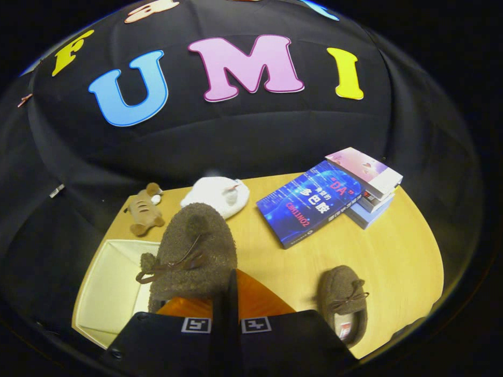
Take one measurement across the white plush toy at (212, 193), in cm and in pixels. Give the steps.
Physical size: about 15.6 cm
Opposite edges: (192, 188), (246, 203)
Apparent size = sqrt((246 - 192)^2 + (203 - 188)^2) = 56 px
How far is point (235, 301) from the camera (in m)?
0.088
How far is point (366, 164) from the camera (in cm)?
42.4
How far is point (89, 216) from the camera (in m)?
0.779
